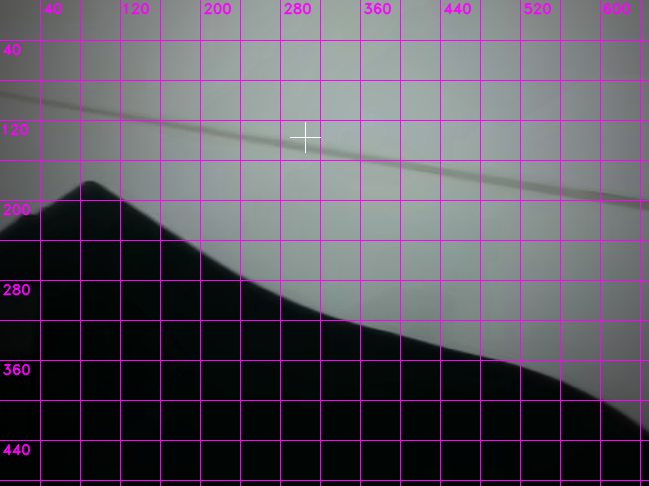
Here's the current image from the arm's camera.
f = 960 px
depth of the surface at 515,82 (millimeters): 416
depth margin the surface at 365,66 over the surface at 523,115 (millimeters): 63
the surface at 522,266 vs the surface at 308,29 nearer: surface at 522,266
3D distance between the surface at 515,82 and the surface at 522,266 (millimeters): 123
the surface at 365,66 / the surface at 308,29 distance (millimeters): 60
